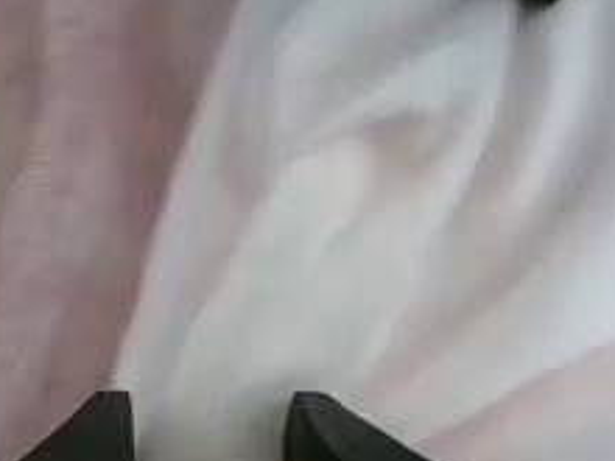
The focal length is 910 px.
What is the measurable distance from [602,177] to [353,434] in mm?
63

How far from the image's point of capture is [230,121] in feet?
0.435

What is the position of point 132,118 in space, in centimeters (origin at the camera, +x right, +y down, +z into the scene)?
(-2.6, -1.7, 13.3)

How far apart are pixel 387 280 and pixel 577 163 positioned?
36mm

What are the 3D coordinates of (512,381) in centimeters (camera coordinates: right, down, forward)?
(2.4, 1.9, 11.8)

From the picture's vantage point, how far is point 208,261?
0.392 feet

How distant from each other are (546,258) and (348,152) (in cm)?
2.9

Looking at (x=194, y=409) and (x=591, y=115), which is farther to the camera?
(x=591, y=115)

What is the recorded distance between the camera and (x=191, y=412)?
0.355 feet

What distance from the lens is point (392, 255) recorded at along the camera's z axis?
0.123 m

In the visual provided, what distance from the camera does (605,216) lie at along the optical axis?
0.132 meters

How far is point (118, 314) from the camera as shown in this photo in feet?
0.388

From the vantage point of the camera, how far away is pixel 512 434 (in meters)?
0.116

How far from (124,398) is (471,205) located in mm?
57

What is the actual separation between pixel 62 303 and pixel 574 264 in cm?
6.7

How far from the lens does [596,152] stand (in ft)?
0.460

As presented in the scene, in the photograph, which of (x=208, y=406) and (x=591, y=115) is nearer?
(x=208, y=406)

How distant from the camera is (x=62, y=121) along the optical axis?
0.424ft

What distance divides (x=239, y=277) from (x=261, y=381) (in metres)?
0.014

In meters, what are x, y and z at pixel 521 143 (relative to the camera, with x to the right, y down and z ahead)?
(0.029, -0.012, 0.137)
